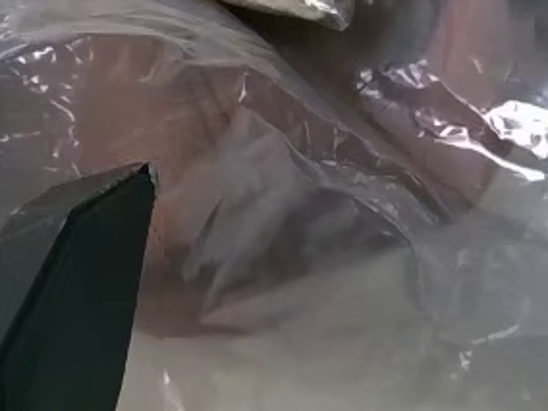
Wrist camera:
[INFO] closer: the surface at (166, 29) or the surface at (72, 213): surface at (72, 213)
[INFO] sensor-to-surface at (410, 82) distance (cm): 14
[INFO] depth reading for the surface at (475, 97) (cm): 14
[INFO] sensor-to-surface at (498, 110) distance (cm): 14
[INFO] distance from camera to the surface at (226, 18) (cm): 14
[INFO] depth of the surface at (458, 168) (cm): 13
